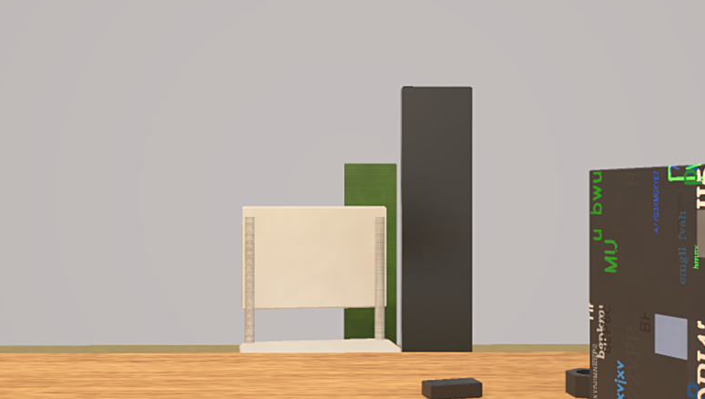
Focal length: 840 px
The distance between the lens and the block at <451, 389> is 758 millimetres.
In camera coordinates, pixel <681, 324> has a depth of 521 millimetres.
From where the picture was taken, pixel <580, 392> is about 765 millimetres away.
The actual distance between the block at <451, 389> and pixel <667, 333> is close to 266 millimetres.
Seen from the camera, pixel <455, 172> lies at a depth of 1998 millimetres.
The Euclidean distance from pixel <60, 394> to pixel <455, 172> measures 1349 millimetres.
